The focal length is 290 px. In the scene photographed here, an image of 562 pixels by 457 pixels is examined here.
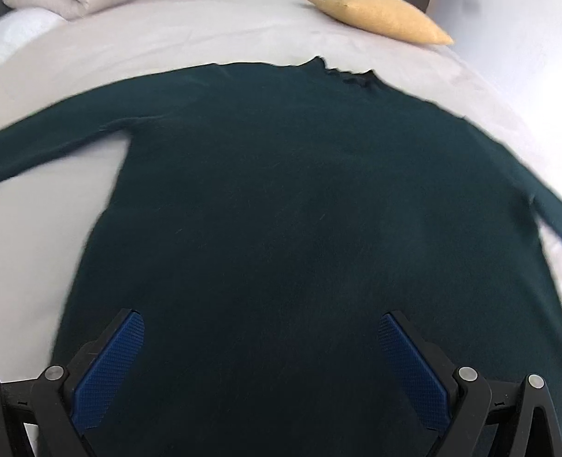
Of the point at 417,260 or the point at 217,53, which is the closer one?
the point at 417,260

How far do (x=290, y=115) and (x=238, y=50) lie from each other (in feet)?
0.834

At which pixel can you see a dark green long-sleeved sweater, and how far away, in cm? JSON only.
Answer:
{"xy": [293, 219], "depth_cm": 20.4}

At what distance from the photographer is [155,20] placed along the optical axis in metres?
0.534

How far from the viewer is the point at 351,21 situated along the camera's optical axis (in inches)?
24.31

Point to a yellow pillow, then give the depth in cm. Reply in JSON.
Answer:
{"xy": [375, 12], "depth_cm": 57.8}

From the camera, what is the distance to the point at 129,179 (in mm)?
205

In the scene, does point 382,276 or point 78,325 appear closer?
point 78,325

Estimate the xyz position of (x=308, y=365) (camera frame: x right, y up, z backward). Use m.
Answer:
(0.017, -0.076, -0.145)

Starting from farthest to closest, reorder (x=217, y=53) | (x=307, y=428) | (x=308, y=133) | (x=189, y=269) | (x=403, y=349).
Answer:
(x=217, y=53)
(x=308, y=133)
(x=189, y=269)
(x=307, y=428)
(x=403, y=349)

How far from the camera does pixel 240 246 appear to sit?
0.184 m

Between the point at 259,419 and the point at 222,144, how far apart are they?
213mm

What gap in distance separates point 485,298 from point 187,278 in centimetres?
23.7

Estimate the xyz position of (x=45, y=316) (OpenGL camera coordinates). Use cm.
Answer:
(-16.1, -6.1, -13.9)

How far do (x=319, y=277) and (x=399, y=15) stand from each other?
82.9 cm

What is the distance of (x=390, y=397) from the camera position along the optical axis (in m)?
0.139

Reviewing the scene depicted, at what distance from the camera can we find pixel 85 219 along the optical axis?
7.41 inches

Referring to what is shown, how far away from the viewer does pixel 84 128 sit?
0.239 m

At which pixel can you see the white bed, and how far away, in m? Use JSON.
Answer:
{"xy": [15, 256], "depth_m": 0.156}

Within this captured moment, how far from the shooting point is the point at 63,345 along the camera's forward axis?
0.400 feet
